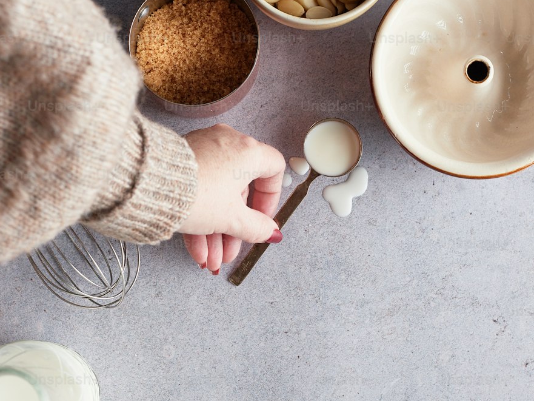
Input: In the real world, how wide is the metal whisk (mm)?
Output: 54
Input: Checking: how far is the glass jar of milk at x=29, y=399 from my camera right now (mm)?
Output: 624
